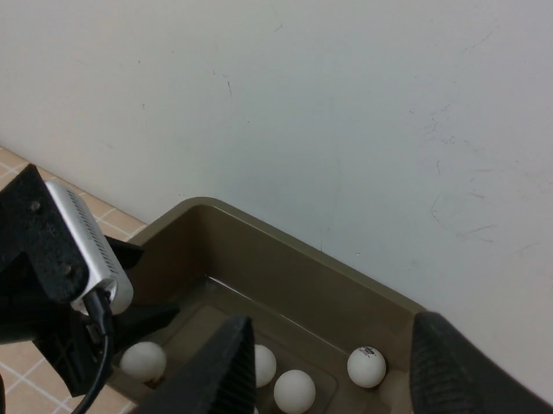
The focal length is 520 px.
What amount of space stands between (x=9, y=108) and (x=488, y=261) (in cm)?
60.4

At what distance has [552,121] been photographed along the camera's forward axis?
1.215 ft

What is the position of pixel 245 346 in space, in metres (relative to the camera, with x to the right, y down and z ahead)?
(-0.006, 0.028, 0.103)

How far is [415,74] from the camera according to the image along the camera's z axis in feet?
1.325

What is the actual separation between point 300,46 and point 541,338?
344mm

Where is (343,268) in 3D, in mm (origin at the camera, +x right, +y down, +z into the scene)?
(69, 64, 538)

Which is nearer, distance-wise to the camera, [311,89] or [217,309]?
[311,89]

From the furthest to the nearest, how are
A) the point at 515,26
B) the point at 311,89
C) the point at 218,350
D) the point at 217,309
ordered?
the point at 217,309, the point at 311,89, the point at 515,26, the point at 218,350

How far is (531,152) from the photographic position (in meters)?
0.389

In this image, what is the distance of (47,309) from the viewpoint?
30.3 centimetres

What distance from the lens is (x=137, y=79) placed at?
556 millimetres

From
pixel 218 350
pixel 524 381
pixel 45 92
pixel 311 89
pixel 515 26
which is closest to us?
pixel 218 350

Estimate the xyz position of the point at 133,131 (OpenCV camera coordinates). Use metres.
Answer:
(-0.158, -0.085, 0.602)

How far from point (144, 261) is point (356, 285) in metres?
0.215

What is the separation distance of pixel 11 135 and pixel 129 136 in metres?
0.218

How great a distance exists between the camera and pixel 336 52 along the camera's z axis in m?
0.428

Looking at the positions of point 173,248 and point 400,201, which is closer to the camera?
point 400,201

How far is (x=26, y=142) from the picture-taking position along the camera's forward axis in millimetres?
716

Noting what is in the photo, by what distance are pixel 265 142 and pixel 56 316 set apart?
0.874 feet

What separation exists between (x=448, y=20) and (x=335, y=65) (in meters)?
0.099

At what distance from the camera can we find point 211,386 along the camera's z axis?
8.6 centimetres

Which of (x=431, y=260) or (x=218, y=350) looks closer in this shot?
(x=218, y=350)

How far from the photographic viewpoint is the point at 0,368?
1.651 feet
